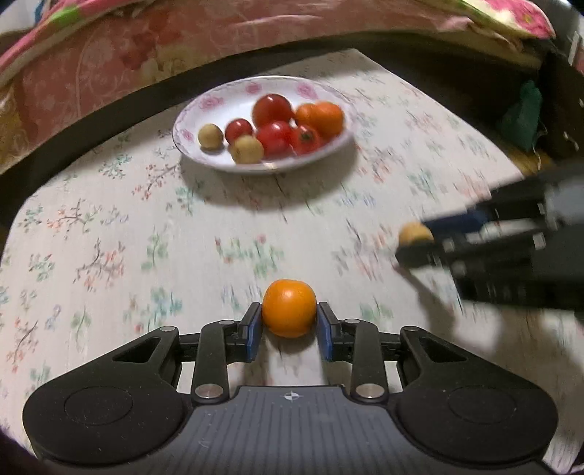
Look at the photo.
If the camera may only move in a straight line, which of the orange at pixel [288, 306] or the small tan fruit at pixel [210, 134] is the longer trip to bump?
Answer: The small tan fruit
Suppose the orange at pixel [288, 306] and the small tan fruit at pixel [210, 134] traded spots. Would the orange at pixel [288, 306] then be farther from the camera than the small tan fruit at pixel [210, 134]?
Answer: Yes
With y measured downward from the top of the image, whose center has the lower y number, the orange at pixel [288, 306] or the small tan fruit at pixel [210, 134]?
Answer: The small tan fruit
